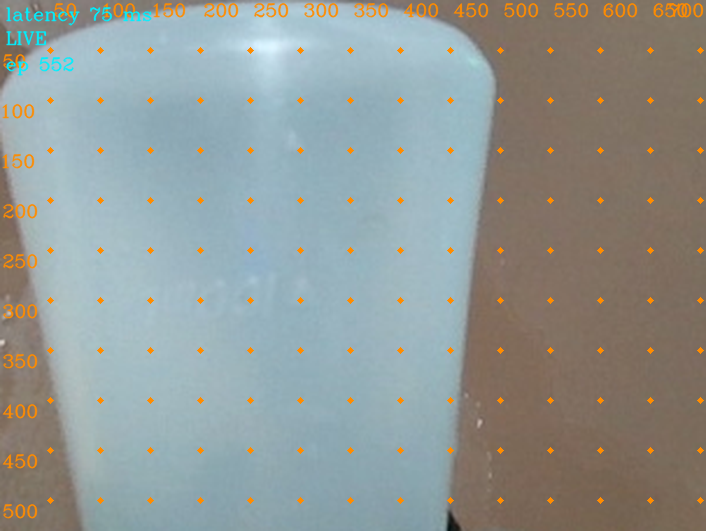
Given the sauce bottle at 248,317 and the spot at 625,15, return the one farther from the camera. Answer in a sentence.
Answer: I think the spot at 625,15.
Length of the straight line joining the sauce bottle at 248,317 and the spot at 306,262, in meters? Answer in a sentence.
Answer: I get 0.010 metres.
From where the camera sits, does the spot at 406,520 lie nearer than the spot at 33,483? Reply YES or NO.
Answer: YES
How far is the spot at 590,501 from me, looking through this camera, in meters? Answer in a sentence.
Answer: I'd say 0.342 metres.
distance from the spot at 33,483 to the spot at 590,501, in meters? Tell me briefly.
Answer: Just about 0.195 metres.
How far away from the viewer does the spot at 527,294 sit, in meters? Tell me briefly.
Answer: Approximately 0.338 metres.
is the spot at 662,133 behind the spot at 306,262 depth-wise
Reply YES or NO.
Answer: YES
